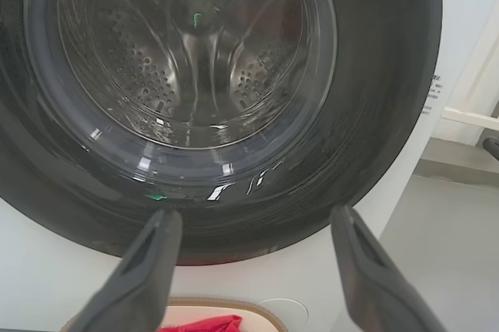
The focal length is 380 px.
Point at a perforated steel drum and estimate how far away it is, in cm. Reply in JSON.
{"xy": [136, 74], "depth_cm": 41.7}
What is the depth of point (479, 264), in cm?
98.4
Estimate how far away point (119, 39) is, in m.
0.40
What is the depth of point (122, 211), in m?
0.42
